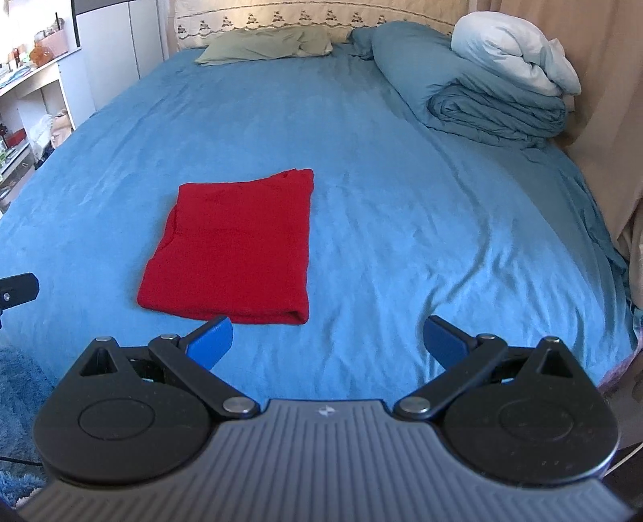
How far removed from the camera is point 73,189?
49.8 cm

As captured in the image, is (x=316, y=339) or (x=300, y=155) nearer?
(x=316, y=339)

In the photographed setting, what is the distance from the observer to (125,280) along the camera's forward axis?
13.65 inches

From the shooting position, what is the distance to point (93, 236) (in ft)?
1.315

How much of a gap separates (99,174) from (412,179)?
27.39 inches

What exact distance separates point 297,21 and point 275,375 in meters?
1.780

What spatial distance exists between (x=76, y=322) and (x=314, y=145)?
54.4cm

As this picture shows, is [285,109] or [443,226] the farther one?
[285,109]

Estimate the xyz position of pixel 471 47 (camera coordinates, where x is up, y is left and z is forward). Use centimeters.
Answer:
(55.8, -39.4, 59.3)

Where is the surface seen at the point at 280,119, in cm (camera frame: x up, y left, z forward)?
(33.6, 11.3, 69.1)

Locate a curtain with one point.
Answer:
(603, 100)

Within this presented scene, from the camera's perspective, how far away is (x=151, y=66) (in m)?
1.398

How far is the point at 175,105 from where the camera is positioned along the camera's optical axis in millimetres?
799

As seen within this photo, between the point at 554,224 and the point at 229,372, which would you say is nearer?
the point at 229,372

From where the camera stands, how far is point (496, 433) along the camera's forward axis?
4.4 centimetres

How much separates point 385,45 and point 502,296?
1.057 meters

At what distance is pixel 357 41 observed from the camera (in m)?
1.265

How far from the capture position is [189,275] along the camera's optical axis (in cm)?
35.0
